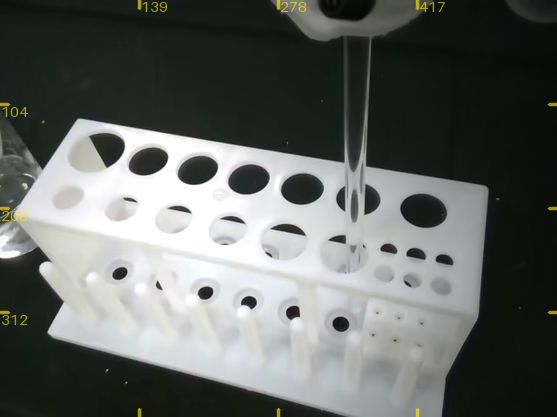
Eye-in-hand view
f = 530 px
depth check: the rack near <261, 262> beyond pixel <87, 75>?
no
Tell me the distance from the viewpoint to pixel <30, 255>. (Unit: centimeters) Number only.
36.4
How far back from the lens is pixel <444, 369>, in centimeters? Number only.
28.1
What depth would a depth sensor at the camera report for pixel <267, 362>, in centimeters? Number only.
30.4
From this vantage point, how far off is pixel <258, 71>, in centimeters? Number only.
45.5
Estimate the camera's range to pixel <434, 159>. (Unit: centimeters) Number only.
38.7
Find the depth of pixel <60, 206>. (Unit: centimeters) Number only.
27.8
